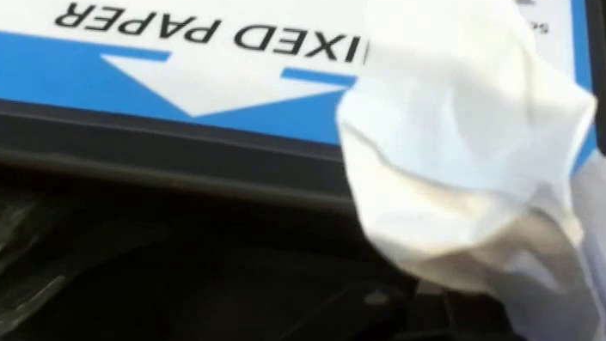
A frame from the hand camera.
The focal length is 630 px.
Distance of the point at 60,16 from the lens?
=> Looks like 0.278 m.
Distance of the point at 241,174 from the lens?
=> Looks like 0.209 m.
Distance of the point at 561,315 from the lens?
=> Looks like 0.114 m.
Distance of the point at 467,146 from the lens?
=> Looks like 0.129 m.
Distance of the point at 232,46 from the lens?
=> Looks like 0.256 m.
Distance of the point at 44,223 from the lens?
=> Looks like 0.373 m.
